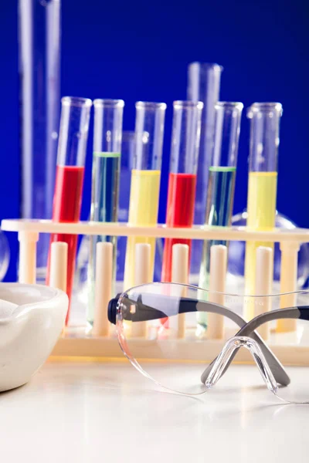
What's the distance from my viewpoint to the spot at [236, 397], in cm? 58 cm.
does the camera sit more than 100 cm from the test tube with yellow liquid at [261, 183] No.
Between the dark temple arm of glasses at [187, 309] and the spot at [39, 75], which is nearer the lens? The dark temple arm of glasses at [187, 309].
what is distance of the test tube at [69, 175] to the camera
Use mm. 643 mm.
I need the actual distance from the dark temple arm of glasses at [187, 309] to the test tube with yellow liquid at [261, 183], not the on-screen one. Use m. 0.10 m.
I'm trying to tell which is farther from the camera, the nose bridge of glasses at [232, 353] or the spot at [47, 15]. The spot at [47, 15].
